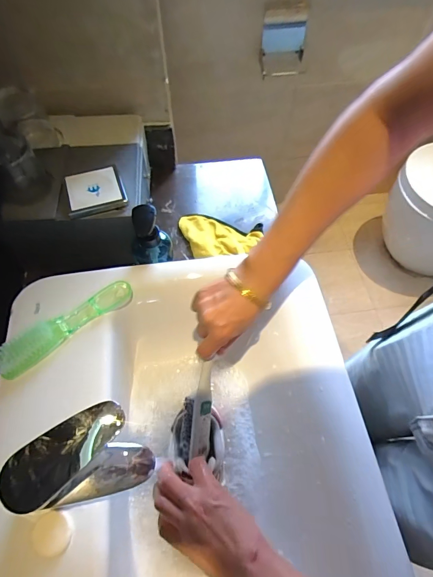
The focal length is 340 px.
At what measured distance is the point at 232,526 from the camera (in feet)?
1.034

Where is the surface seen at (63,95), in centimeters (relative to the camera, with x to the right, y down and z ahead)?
(-27.1, -34.2, 59.8)

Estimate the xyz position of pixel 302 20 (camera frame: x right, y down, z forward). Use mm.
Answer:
(231, -723, 911)

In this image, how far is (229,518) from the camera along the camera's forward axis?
320 millimetres

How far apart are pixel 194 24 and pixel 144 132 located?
17.50 inches

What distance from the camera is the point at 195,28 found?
34.67 inches

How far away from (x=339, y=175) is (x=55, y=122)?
1.707 feet

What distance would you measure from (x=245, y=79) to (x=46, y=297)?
35.88 inches

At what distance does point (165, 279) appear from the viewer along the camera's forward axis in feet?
1.693

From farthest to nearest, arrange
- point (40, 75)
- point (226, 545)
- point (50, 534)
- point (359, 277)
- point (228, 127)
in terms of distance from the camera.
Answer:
1. point (359, 277)
2. point (228, 127)
3. point (40, 75)
4. point (50, 534)
5. point (226, 545)

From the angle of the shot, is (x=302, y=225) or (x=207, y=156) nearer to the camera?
(x=302, y=225)

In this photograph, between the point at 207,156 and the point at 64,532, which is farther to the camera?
the point at 207,156

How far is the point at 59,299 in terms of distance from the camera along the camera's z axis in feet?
1.566

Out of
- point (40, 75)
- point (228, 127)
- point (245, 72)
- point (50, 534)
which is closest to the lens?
point (50, 534)

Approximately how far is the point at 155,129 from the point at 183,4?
0.415 metres

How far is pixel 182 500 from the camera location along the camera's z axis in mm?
327

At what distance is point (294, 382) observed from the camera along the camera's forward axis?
454mm

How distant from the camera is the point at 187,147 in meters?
1.197

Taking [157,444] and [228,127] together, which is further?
[228,127]

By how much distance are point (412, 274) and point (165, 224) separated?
117.5cm

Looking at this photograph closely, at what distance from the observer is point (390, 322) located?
4.349 ft

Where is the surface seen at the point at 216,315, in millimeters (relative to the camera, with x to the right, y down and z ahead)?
(0, 29, 368)

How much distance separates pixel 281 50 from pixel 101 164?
74.9 centimetres
